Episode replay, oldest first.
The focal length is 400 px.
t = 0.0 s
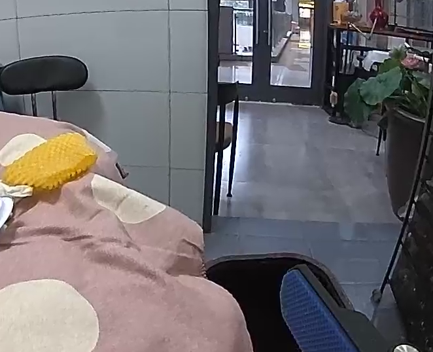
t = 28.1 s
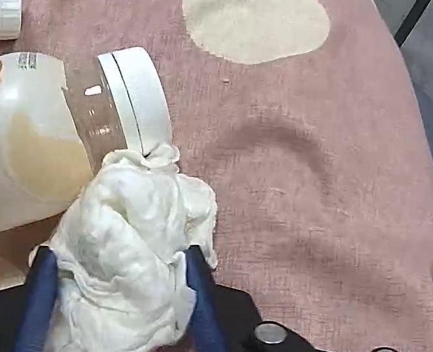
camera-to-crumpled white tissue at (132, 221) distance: 0.1m
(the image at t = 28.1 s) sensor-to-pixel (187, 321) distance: 0.1m
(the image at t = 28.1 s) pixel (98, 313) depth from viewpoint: 0.1m
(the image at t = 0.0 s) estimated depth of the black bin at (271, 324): 0.6m
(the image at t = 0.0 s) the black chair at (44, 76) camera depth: 1.3m
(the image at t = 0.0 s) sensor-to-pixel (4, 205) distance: 0.3m
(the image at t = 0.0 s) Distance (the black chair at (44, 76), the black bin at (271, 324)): 1.1m
